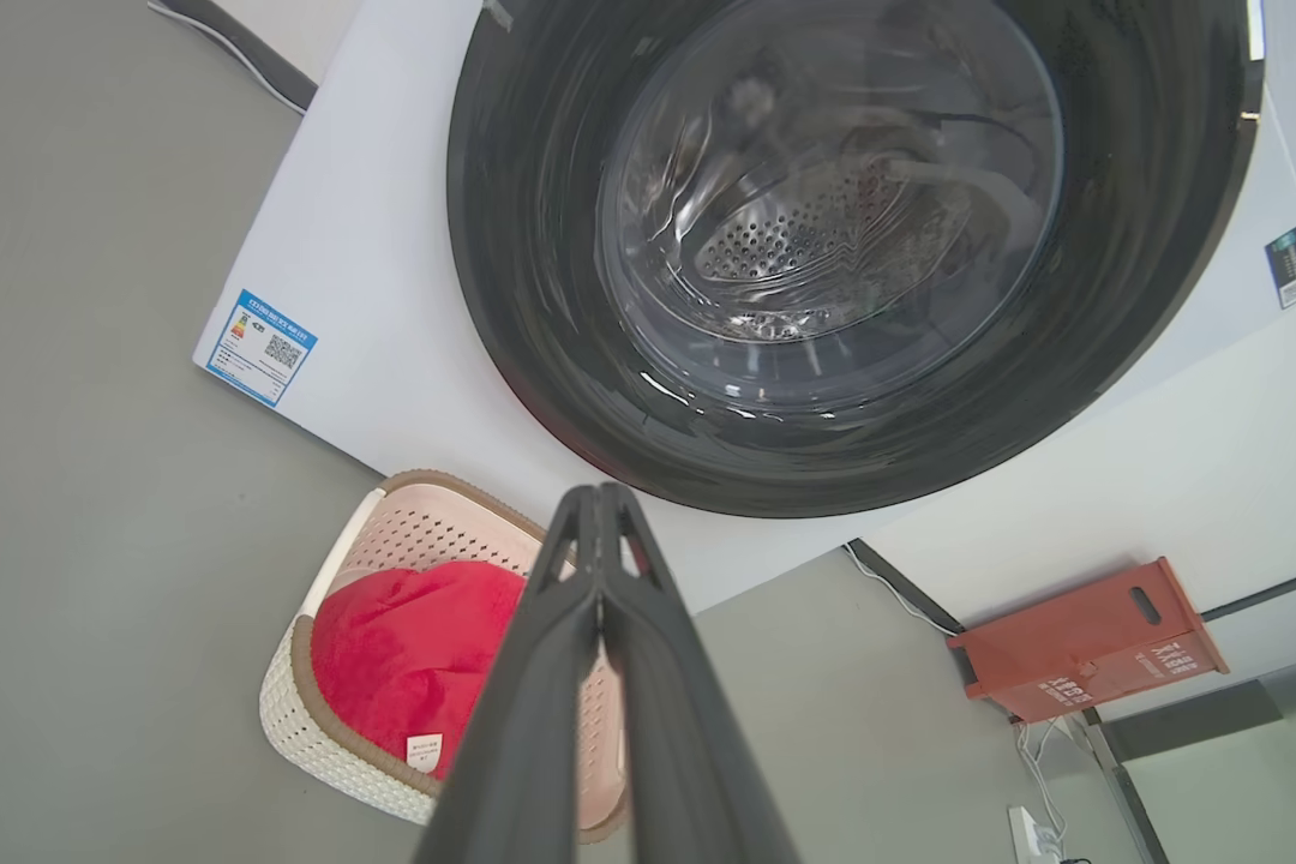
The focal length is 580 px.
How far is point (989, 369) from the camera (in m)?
0.43
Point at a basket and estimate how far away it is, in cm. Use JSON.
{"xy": [424, 523], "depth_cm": 50.7}
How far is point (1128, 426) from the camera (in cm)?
96.5
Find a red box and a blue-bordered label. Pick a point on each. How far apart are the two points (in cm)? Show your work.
Red box: pixel (1113, 640), depth: about 114.7 cm
Blue-bordered label: pixel (264, 343), depth: about 49.5 cm
Gap in the image plane: about 143.9 cm
Depth gap = 114.7 - 49.5 = 65.2 cm
Distance = sqrt(gap in the image plane^2 + depth gap^2) = sqrt(143.9^2 + 65.2^2) = 158.0 cm
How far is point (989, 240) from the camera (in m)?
0.40
